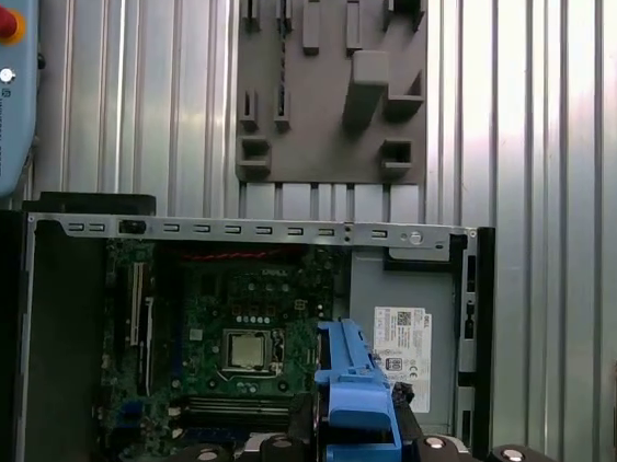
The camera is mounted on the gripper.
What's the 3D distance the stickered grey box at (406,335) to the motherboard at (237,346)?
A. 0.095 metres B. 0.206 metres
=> B
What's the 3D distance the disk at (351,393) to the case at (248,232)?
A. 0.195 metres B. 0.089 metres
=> A
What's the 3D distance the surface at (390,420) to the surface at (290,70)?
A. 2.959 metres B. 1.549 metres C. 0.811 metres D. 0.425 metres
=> D
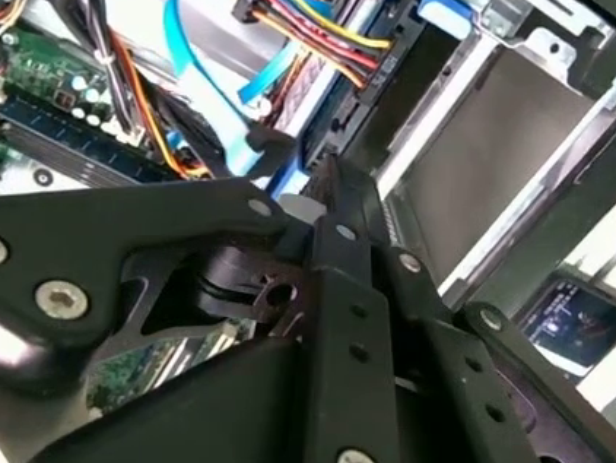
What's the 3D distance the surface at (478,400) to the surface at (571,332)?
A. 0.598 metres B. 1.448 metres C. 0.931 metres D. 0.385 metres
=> D
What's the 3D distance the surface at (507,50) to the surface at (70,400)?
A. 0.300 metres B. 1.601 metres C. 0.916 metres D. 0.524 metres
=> A
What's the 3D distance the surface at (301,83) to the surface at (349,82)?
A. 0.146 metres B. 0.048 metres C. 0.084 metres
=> B
